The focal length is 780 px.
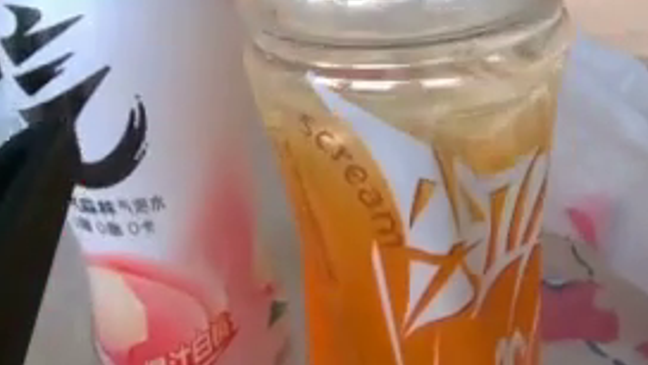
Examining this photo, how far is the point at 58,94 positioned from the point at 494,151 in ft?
0.359

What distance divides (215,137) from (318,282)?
5.7 centimetres

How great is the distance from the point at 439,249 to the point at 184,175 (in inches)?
3.25

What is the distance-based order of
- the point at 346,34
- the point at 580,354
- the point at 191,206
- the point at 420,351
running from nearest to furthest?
the point at 346,34 → the point at 420,351 → the point at 191,206 → the point at 580,354

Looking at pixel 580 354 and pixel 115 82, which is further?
pixel 580 354

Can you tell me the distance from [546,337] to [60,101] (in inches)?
7.91

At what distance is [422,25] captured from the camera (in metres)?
0.134

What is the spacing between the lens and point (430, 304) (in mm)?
169

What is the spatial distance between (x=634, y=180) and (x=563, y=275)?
5.1cm

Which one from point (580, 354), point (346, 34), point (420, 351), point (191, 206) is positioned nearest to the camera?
point (346, 34)

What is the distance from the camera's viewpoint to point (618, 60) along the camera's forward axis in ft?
1.008

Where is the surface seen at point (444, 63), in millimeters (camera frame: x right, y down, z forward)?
(21, -21, 138)

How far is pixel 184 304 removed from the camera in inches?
9.14

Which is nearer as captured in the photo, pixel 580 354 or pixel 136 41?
pixel 136 41

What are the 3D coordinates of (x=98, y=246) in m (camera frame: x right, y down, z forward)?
(-0.065, 0.019, 0.225)

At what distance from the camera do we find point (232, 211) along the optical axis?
0.759ft

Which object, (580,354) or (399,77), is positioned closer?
(399,77)

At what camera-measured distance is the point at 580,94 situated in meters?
0.306

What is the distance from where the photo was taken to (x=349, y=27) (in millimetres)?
138

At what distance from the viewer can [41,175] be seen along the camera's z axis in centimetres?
10.6

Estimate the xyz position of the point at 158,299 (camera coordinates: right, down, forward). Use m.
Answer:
(-0.049, 0.034, 0.231)

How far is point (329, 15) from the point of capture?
13.9 centimetres

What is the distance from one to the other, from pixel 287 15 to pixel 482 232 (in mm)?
60
